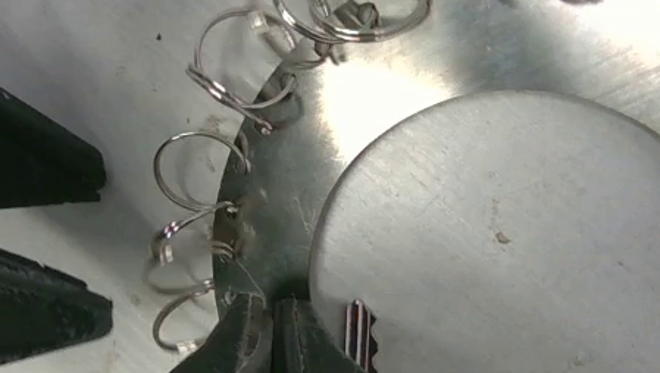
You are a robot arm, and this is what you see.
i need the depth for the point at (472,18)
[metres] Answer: 0.127
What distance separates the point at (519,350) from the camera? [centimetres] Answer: 13.7
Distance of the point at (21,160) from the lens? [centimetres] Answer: 15.3
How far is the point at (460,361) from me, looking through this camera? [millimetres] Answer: 142
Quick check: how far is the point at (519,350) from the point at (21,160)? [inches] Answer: 4.9
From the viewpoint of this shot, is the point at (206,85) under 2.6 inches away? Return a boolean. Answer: false
